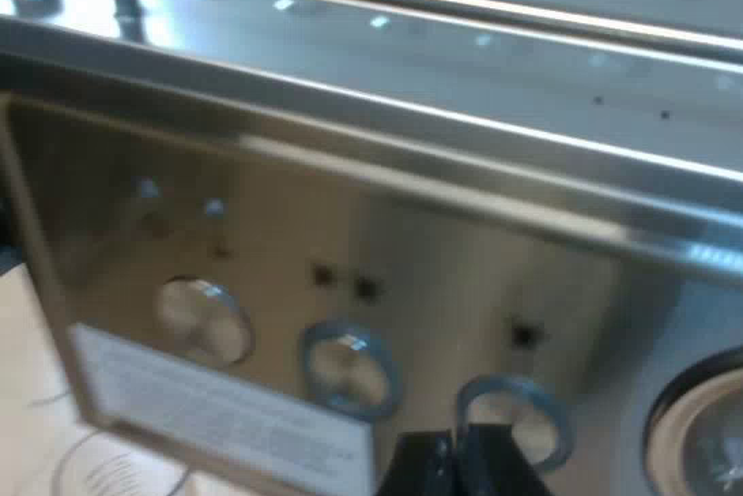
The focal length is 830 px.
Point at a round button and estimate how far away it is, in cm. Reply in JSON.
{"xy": [200, 315], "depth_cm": 15.5}
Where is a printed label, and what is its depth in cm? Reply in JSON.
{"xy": [316, 448], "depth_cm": 16.3}
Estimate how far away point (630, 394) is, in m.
0.12
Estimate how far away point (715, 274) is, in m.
0.11
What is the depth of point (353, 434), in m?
0.15
